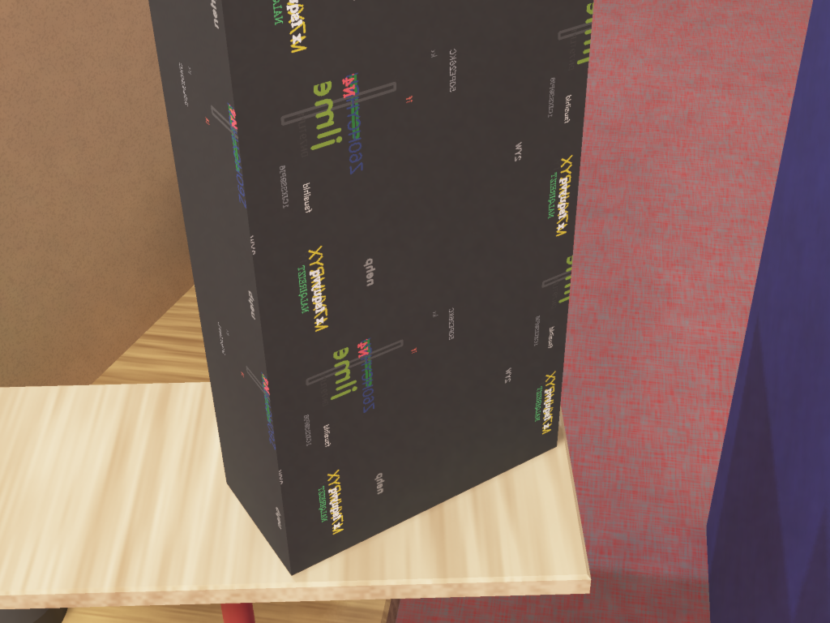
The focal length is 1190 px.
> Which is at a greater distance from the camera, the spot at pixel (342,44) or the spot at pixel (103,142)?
The spot at pixel (103,142).
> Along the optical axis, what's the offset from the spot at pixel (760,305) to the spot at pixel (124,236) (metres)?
Approximately -0.588 metres.
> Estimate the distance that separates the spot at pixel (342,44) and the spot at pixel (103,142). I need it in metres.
Approximately 0.381 metres.
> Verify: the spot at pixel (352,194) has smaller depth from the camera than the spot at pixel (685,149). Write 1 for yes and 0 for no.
1
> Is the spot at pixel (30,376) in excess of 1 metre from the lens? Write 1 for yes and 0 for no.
0
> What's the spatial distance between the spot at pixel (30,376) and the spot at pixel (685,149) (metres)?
Approximately 1.825 metres.
